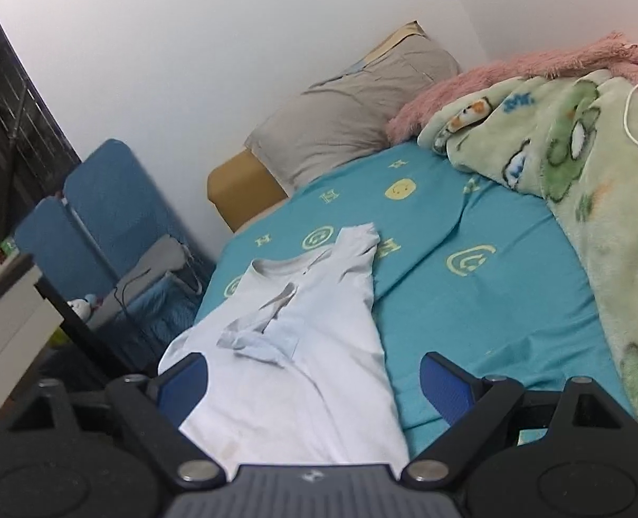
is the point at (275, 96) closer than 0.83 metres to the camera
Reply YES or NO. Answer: NO
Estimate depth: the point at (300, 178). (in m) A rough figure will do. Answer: Estimated at 1.13 metres.
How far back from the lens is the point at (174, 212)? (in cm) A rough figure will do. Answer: It's about 146 centimetres away.
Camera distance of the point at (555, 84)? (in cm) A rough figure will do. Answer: Estimated at 54 centimetres.
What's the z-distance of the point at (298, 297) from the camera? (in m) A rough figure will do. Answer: 0.62 metres, roughly.
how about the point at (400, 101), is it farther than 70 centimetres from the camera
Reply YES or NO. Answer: YES
